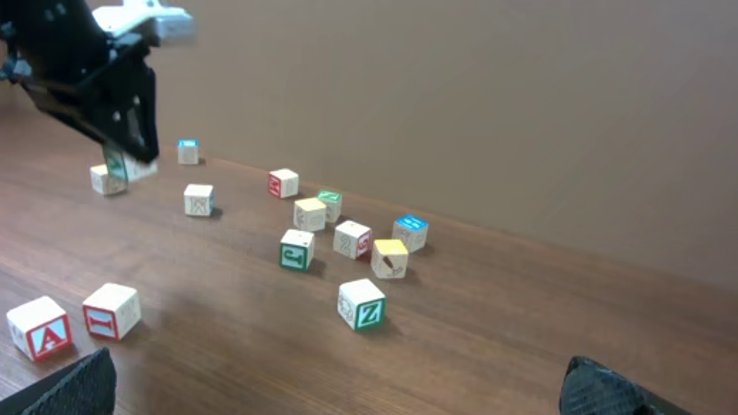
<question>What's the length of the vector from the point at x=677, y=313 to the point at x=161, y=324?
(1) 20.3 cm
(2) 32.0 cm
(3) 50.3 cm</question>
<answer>(3) 50.3 cm</answer>
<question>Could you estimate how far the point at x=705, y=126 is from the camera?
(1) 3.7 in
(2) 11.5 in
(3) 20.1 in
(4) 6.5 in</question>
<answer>(3) 20.1 in</answer>
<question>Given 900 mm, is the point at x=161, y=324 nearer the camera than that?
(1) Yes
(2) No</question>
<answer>(1) Yes</answer>
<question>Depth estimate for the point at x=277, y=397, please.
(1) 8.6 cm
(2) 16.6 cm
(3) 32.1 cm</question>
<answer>(3) 32.1 cm</answer>
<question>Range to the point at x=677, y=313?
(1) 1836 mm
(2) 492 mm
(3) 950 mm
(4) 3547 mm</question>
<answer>(2) 492 mm</answer>
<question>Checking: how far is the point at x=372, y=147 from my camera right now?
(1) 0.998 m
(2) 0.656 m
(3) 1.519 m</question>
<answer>(2) 0.656 m</answer>
